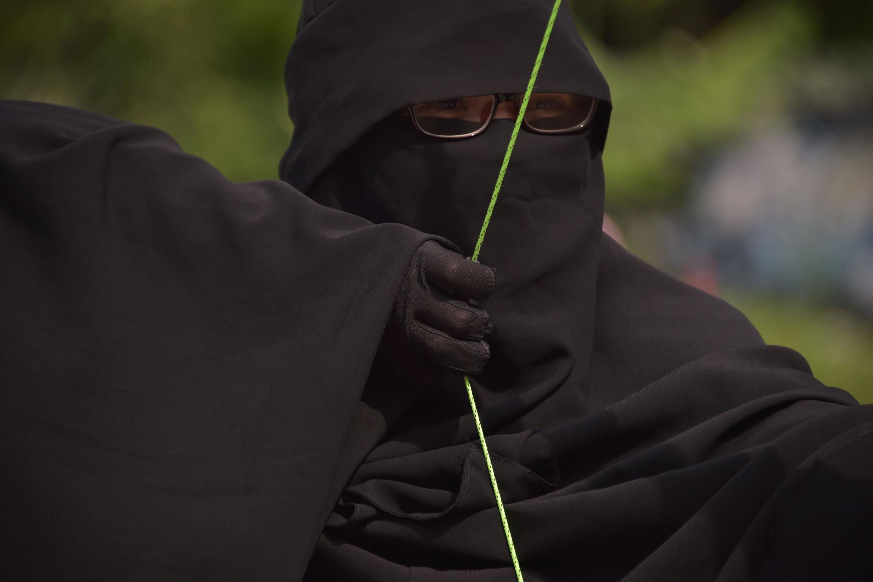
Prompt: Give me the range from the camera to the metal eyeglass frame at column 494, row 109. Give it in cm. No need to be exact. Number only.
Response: 98

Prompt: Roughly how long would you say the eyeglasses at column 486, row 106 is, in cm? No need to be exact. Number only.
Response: 14

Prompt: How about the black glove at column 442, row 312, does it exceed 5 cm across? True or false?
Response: true

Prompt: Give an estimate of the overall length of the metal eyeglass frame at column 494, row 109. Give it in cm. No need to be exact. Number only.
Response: 13

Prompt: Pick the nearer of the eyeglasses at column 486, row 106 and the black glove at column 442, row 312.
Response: black glove

